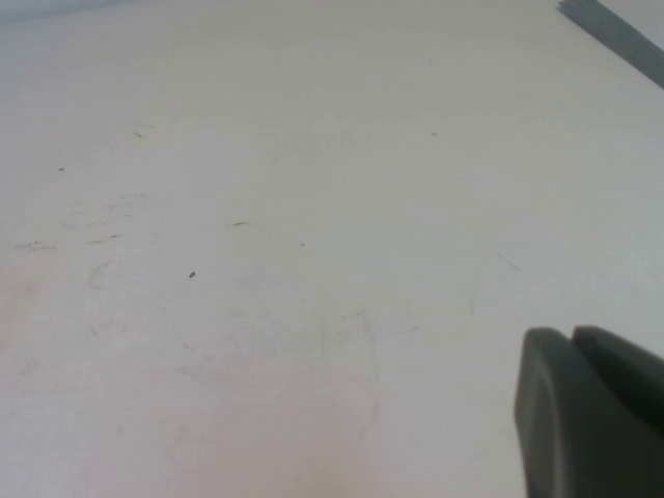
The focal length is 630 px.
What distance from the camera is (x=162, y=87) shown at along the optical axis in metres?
0.576

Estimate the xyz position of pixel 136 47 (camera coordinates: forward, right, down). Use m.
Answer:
(0.654, -0.199, -0.222)

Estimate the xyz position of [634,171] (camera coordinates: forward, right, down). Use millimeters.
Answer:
(396, 190, -57)

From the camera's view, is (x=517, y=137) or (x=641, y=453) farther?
(x=517, y=137)

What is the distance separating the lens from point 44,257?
406 millimetres

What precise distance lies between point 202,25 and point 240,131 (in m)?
0.233

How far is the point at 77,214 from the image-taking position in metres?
0.439

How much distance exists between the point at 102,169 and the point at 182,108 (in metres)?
0.097

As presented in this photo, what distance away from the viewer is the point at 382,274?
1.171 feet

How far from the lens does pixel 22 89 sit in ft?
2.027

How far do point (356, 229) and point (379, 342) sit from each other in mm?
93

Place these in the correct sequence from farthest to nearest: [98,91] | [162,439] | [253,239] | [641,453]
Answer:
[98,91] → [253,239] → [162,439] → [641,453]

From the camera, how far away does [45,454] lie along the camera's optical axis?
11.44 inches

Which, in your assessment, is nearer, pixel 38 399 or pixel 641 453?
pixel 641 453

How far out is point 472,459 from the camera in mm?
267

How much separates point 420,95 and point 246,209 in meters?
0.182

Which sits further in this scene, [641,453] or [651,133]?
[651,133]

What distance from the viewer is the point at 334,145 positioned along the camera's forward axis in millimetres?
466

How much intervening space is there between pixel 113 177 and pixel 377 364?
269 mm

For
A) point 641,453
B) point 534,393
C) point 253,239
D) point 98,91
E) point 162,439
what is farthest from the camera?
point 98,91

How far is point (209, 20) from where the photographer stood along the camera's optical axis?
0.677 metres

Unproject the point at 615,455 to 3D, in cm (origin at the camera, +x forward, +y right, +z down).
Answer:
(7.9, 3.6, 2.4)

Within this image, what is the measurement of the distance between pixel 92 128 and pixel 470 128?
313mm
